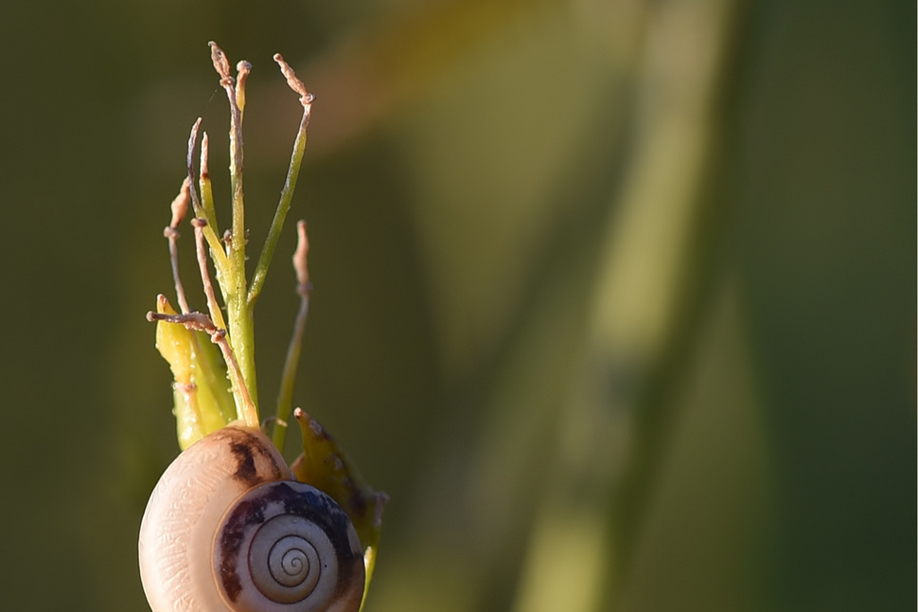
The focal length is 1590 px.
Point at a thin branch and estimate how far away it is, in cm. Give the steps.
Pixel: (287, 185)
Endpoints: (252, 310), (303, 82)
Span in the image = sqrt((303 - 252)**2 + (310 - 82)**2) = 234 px
Real span ~ 1.1 cm
Distance = focal length * real span / span in the image = 1590 * 1.1 / 234 = 7.5 cm
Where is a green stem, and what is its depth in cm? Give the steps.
Pixel: (294, 339)
Endpoints: (280, 450), (305, 225)
Span in the image = sqrt((305 - 280)**2 + (450 - 225)**2) = 226 px
Real span ~ 1.2 cm
Distance = focal length * real span / span in the image = 1590 * 1.2 / 226 = 8.4 cm
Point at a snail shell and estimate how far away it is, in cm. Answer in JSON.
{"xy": [249, 561], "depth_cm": 7.8}
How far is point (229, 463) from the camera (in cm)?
7.9
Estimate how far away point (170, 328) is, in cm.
8.1
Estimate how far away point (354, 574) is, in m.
0.078
